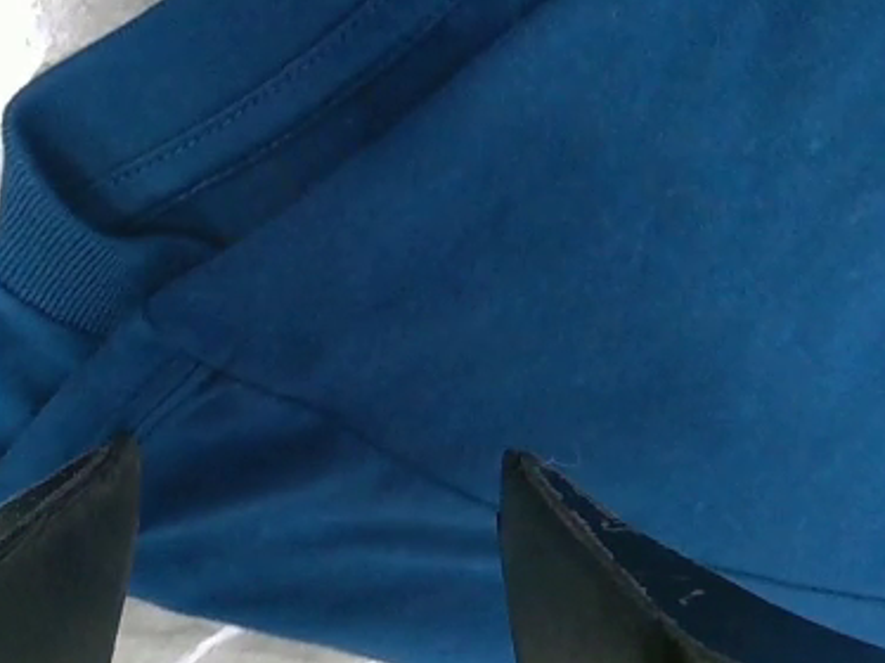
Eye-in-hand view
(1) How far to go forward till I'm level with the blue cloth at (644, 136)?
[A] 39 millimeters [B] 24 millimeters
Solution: A
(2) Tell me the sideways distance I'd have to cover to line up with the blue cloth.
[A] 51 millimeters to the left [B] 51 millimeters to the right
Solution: B
